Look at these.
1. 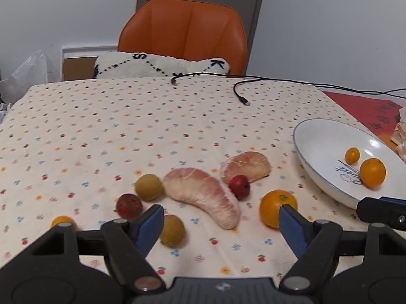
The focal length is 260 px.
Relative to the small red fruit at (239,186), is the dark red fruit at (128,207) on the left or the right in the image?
left
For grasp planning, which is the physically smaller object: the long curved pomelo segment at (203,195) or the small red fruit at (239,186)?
small red fruit
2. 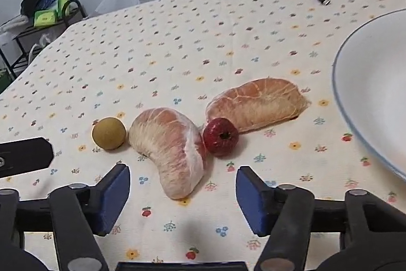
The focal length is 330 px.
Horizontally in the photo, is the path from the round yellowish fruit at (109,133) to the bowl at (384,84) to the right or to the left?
right
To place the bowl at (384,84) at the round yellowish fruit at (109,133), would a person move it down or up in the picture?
down
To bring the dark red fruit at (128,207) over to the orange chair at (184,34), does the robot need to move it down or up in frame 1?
up
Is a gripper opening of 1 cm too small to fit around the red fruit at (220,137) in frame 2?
Yes
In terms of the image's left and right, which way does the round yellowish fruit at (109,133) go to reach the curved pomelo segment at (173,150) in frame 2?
right
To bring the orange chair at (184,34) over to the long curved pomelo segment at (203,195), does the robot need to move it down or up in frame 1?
down
